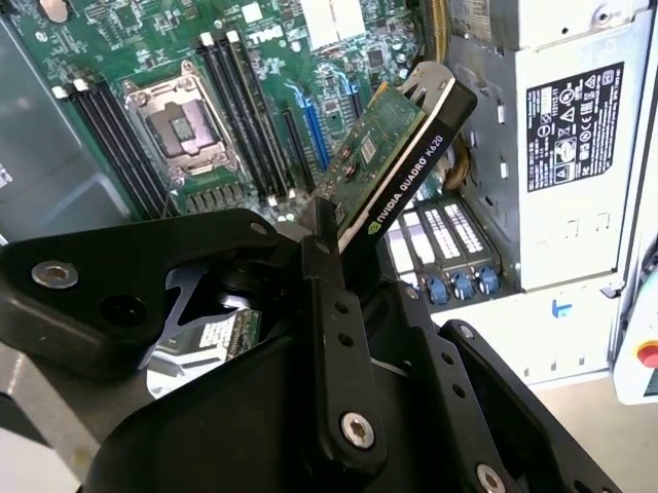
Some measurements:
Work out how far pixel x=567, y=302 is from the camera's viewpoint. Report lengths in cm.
About 31.0 cm.
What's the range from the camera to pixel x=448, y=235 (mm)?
About 366 mm.
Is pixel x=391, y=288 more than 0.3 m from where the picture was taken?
Nope.
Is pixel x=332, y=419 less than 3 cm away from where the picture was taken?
Nope.
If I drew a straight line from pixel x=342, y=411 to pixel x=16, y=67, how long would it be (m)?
About 0.389 m.
